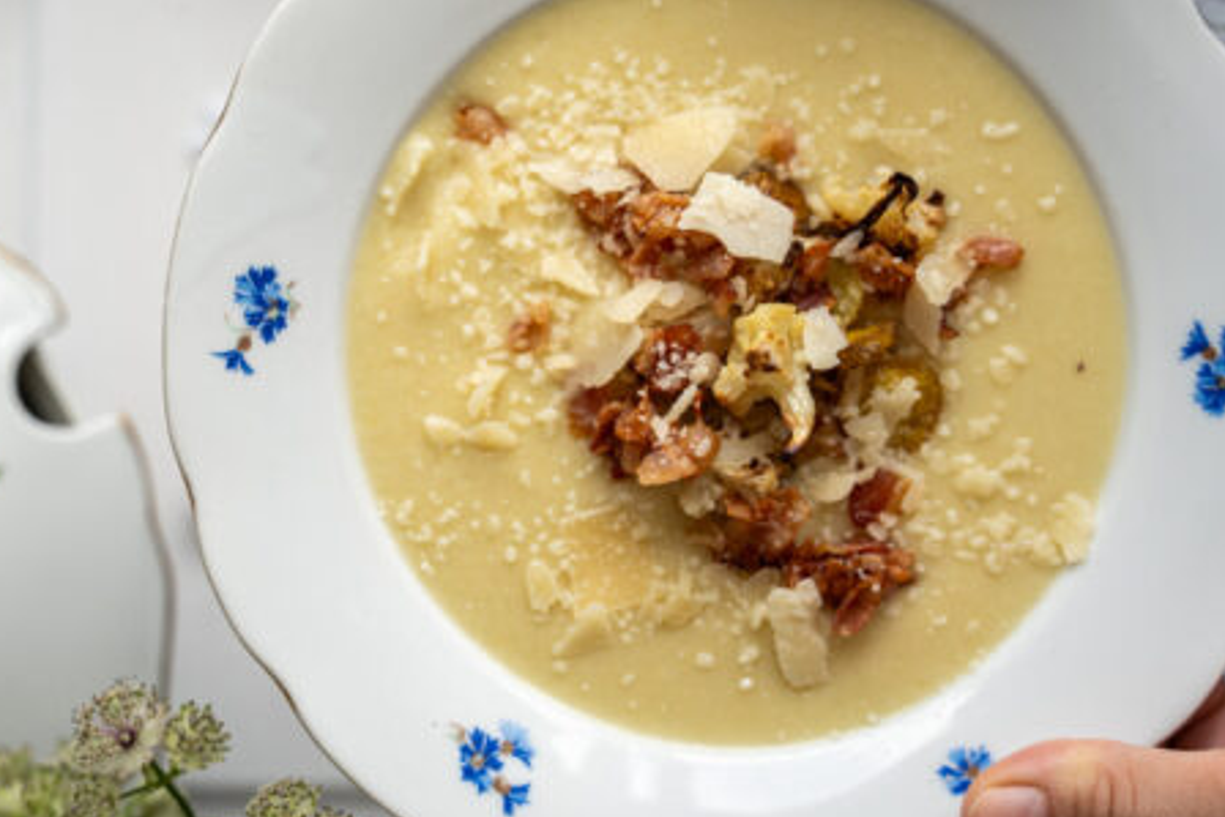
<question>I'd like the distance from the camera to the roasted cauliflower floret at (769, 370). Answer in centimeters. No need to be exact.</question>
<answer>About 50 cm.</answer>
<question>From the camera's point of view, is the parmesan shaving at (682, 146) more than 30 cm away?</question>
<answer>yes</answer>
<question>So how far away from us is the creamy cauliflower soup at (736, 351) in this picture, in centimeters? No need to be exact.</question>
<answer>It's 50 cm away.</answer>
